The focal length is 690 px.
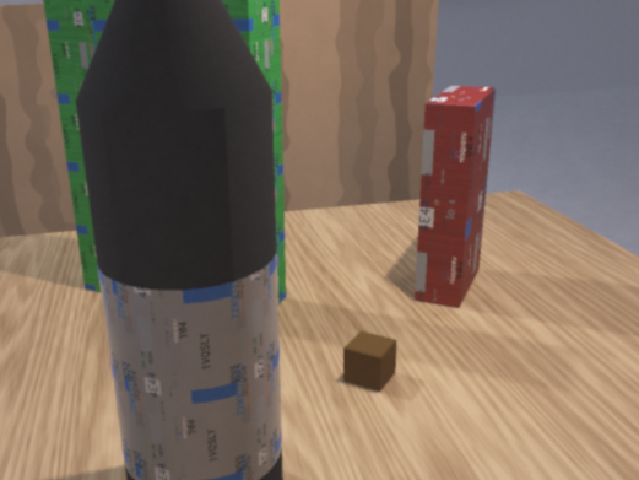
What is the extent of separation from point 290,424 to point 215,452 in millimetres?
136

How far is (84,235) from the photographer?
63.0 cm

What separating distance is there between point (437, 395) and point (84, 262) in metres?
0.35

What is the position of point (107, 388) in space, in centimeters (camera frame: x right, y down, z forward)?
(-15.7, 11.0, 49.6)

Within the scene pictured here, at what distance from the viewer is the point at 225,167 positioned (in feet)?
0.93

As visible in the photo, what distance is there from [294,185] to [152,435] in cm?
90.2

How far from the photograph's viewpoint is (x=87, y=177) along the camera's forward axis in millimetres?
298

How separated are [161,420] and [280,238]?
302 millimetres

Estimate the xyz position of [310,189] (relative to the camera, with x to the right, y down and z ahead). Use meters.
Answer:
(-0.016, -0.089, 1.217)

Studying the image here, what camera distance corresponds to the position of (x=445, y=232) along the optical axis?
1.967 ft

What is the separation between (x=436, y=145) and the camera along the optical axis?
1.892 feet

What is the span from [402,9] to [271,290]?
92.5 centimetres

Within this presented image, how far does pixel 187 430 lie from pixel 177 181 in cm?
12.3

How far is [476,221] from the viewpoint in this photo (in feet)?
2.10

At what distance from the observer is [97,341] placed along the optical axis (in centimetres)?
56.0

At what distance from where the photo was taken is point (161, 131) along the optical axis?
0.27 meters

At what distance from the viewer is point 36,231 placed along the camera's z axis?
3.666 ft

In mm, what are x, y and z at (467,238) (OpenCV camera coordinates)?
(128, -1, 609)
